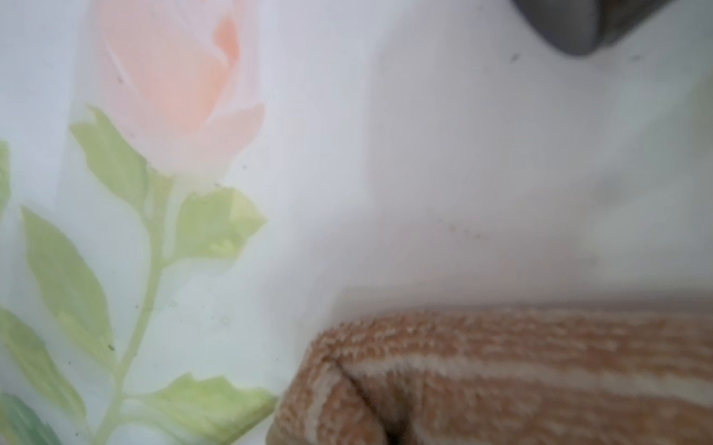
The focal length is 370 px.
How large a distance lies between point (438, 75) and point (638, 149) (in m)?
0.036

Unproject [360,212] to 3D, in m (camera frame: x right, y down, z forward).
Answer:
(0.001, -0.002, 0.080)

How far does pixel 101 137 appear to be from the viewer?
93 mm

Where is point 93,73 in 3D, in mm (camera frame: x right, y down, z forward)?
(-61, -32, 88)

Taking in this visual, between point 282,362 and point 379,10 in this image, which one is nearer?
point 379,10

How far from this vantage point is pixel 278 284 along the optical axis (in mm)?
92

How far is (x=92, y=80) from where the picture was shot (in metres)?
0.089

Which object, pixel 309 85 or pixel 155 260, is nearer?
pixel 309 85

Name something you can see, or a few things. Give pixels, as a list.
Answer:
- brown striped cloth [619, 402]

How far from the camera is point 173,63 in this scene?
0.081m

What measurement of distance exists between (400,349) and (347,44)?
59mm

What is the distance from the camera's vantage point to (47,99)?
0.309 ft

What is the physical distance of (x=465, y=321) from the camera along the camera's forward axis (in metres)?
0.078

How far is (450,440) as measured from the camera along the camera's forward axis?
7.5cm

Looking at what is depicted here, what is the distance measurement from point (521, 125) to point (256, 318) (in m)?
0.076

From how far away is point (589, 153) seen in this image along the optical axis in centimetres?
6.4

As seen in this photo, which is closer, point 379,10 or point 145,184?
point 379,10

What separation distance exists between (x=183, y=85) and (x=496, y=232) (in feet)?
0.238
